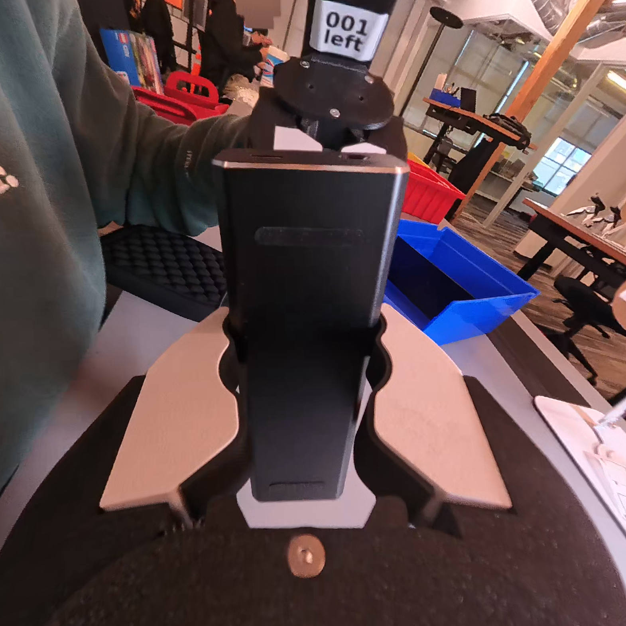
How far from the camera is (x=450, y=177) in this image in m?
3.796

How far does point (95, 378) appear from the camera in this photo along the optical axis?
244 mm

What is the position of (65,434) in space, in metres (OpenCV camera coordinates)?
(-0.166, 0.082, 0.206)

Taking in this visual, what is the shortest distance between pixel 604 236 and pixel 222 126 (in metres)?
2.242

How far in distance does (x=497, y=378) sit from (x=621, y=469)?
0.538 feet

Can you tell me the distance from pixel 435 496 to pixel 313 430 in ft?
0.237

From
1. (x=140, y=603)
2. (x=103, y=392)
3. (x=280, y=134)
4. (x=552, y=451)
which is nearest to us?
(x=140, y=603)

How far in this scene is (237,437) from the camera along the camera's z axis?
0.071 m

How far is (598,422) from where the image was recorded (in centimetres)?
45.9

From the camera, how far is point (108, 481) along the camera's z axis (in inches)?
2.40

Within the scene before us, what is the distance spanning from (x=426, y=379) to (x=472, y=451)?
24mm

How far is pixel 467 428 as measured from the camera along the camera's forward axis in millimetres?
75

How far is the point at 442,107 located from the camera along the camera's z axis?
132.77 inches

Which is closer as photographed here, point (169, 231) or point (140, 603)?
point (140, 603)

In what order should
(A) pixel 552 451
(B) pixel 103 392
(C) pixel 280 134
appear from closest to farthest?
1. (C) pixel 280 134
2. (B) pixel 103 392
3. (A) pixel 552 451

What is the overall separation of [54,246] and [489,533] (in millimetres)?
276

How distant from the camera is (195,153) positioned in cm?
31.8

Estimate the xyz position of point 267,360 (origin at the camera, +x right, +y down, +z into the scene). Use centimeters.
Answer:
(-1.6, 1.7, 10.9)

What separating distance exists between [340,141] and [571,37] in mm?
5150

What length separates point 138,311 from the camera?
314 millimetres

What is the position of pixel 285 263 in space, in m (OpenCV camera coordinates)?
(-0.008, -0.014, 0.091)

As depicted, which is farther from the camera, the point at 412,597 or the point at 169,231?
the point at 169,231

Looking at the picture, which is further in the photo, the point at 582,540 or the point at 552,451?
the point at 552,451
